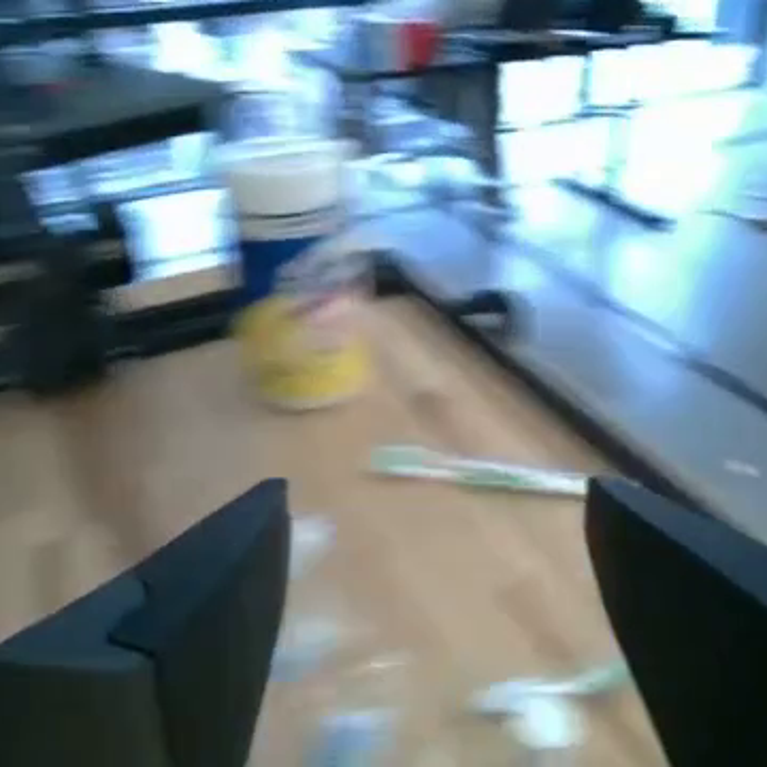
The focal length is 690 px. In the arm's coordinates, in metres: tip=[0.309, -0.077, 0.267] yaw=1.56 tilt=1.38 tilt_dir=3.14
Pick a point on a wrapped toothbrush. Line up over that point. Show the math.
Wrapped toothbrush: at (478, 474)
Going straight down, the gripper lands: below the image
Offset right in the image ≈ 0.042 m
Offset up in the image ≈ 0.331 m
Image right, in the arm's axes = (cos(yaw), sin(yaw)) = (cos(1.56), sin(1.56)) = (0.011, 1.000)
Image up, in the arm's axes = (-sin(yaw), cos(yaw)) = (-1.000, 0.011)
Move = offset right * image right + offset up * image up = 0.042 * (0.011, 1.000) + 0.331 * (-1.000, 0.011) = (-0.331, 0.046) m
Goal = tip + move = (0.309, -0.077) + (-0.331, 0.046) = (-0.022, -0.031) m
Length of the move = sqrt((-0.331)^2 + 0.046^2) = 0.334 m
Lined up before the move (within 0.02 m)? 0.334 >= 0.02, so no
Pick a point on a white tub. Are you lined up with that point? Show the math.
White tub: at (297, 299)
Going straight down, the gripper lands: below the image
Offset right in the image ≈ -0.089 m
Offset up in the image ≈ 0.415 m
Image right, in the arm's axes = (cos(yaw), sin(yaw)) = (cos(1.56), sin(1.56)) = (0.011, 1.000)
Image up, in the arm's axes = (-sin(yaw), cos(yaw)) = (-1.000, 0.011)
Move = offset right * image right + offset up * image up = -0.089 * (0.011, 1.000) + 0.415 * (-1.000, 0.011) = (-0.416, -0.084) m
Goal = tip + move = (0.309, -0.077) + (-0.416, -0.084) = (-0.107, -0.161) m
Length of the move = sqrt((-0.416)^2 + (-0.084)^2) = 0.424 m
Lined up (within 0.02 m)? 0.424 >= 0.02, so no
